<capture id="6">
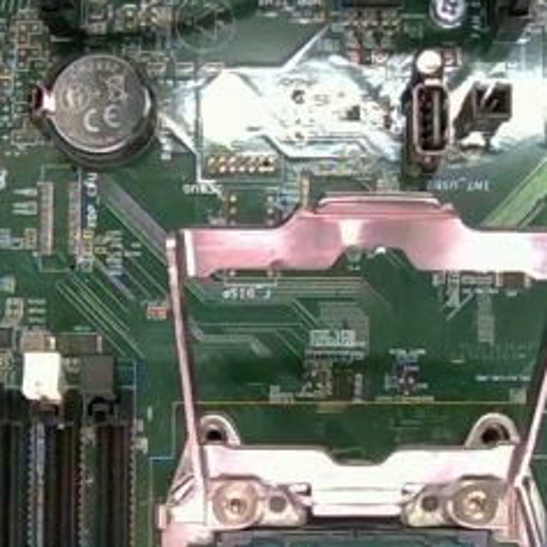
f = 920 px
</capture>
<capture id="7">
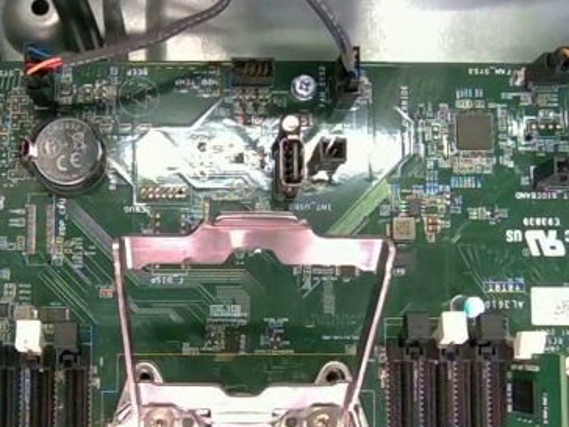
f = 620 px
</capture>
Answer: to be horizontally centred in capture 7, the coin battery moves right.
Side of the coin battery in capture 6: left.
